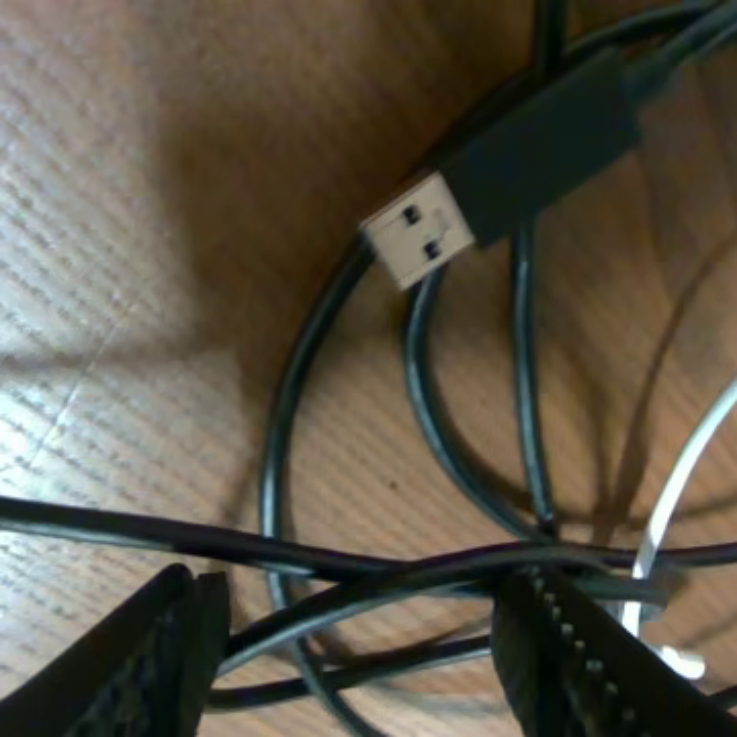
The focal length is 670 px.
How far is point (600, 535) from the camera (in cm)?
15.8
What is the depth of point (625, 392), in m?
0.140
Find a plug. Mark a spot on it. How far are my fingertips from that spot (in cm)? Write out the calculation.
Where the fingertips would meet: pixel (354, 605), depth ~ 9.5 cm
Plug: pixel (418, 232), depth ~ 9.7 cm
Ahead = object depth - fingertip depth = 9.7 - 9.5 = 0.2 cm
Right of the fingertips ~ 0.9 cm
Down from the fingertips ~ -5.4 cm
Distance = sqrt(ahead**2 + right**2 + down**2) = sqrt(0.2**2 + 0.9**2 + (-5.4)**2) = 5.5 cm
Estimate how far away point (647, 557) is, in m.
0.150
